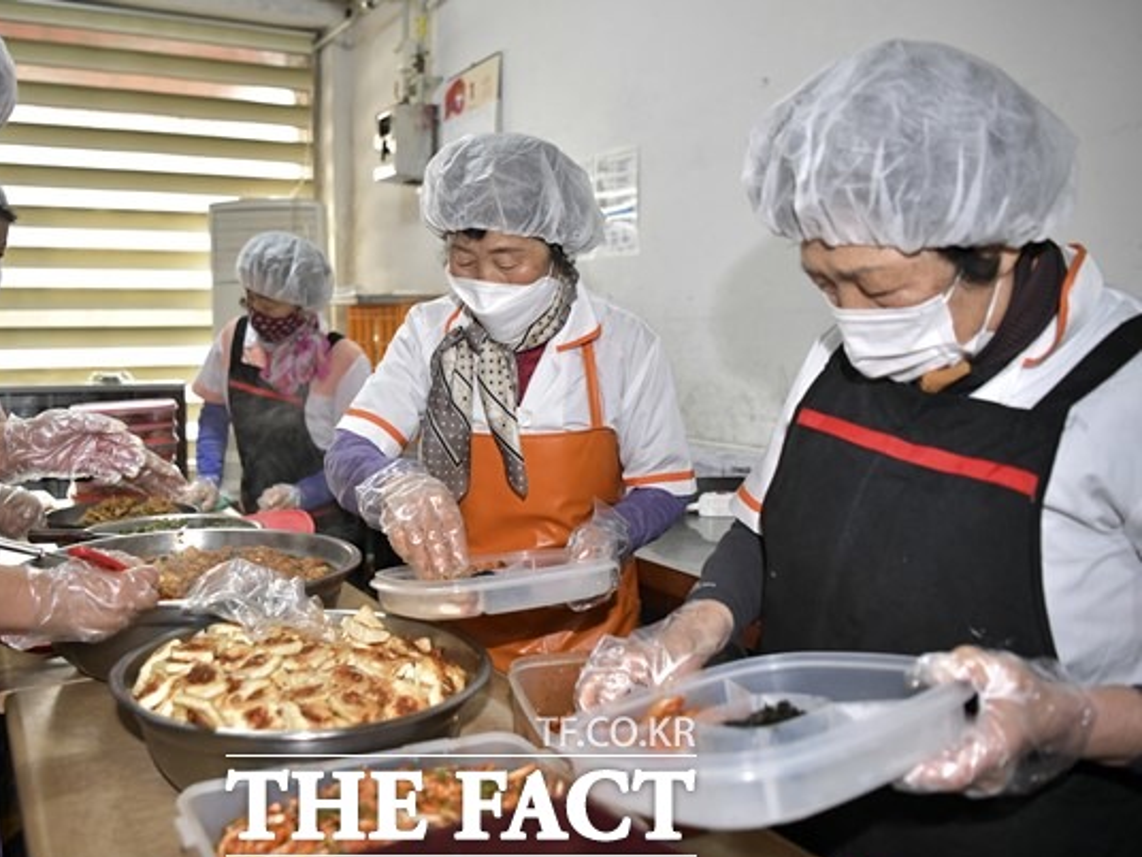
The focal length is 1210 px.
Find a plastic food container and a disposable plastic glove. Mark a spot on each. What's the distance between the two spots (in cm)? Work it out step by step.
Plastic food container: at (778, 755), depth ≈ 93.1 cm
Disposable plastic glove: at (1006, 723), depth ≈ 98.6 cm
Offset across the image ≈ 20.1 cm
Depth offset = 98.6 − 93.1 = 5.5 cm
Straight-line distance = √(offset across the image² + depth offset²) = √(20.1² + 5.5²) = 20.8 cm
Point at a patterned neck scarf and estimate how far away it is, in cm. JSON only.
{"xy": [491, 395], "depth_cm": 194.6}
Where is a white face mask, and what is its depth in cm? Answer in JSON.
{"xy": [908, 337], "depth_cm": 121.9}
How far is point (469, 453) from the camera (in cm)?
197.0
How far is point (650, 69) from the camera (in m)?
2.783
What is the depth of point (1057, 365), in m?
1.184
